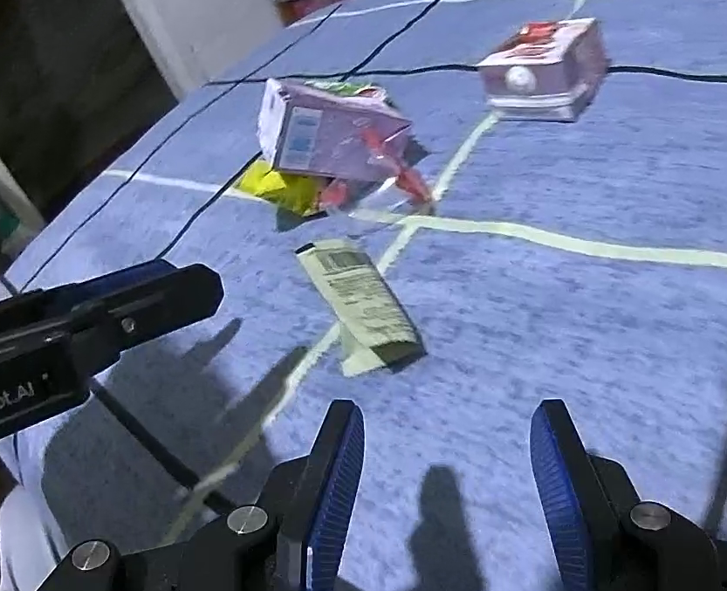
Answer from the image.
<question>What is the true 3D distance from the spot at pixel (538, 426) to the spot at pixel (431, 163)?
A) 19.9 cm
B) 39.2 cm</question>
<answer>A</answer>
<question>Please tell me the depth of the spot at pixel (538, 426) as seen from the camera.
A) 10.9 cm
B) 3.1 cm
C) 5.8 cm</question>
<answer>A</answer>
<question>What distance separates the spot at pixel (370, 339) from the camera?
A) 18.4 cm
B) 9.2 cm</question>
<answer>A</answer>
<question>Which of the two, the spot at pixel (723, 280) or the spot at pixel (431, 163), is further from the camera?
A) the spot at pixel (723, 280)
B) the spot at pixel (431, 163)</question>
<answer>B</answer>
<question>The spot at pixel (310, 353) — depth?
A) 33.6 cm
B) 22.1 cm</question>
<answer>B</answer>
